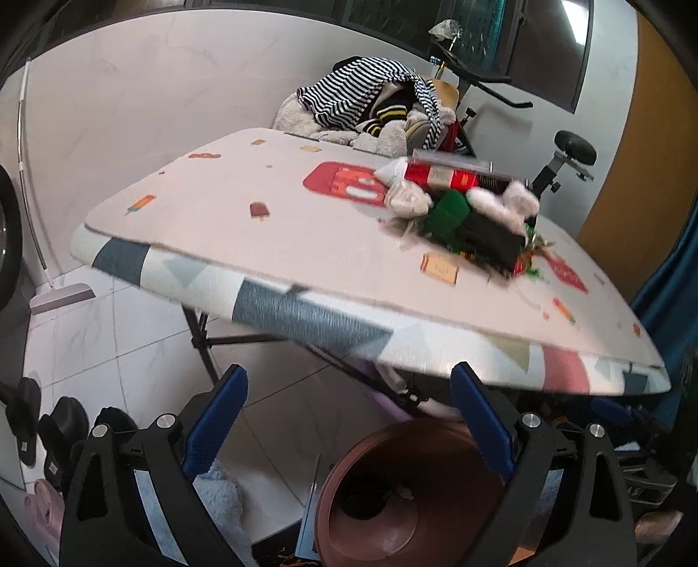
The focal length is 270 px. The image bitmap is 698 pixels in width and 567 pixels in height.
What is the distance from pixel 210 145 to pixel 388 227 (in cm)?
41.8

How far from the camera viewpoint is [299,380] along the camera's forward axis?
671mm

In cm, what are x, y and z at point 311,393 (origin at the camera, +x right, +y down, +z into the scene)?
(-9.1, 26.4, 64.9)

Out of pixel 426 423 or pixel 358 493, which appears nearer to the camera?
pixel 426 423

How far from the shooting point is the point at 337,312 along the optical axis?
0.195 m

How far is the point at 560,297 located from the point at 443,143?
870 millimetres

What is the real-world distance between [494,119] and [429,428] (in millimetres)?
1539

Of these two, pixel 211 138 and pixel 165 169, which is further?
pixel 211 138

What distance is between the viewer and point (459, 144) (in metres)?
1.069

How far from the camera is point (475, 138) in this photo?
122.8 cm

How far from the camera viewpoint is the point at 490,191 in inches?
10.55

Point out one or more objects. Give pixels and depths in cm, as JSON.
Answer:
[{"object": "brown bin", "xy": [392, 501], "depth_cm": 37.4}, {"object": "table", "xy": [305, 314], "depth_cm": 19.0}]

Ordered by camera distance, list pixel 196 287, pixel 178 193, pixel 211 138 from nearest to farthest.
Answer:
pixel 196 287 → pixel 178 193 → pixel 211 138

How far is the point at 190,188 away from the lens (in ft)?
0.967

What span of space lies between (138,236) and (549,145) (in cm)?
156.1

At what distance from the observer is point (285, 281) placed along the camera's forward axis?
8.05 inches

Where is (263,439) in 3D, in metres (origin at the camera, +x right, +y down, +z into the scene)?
(-0.193, 0.346, 0.530)

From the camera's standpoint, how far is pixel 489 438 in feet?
0.225
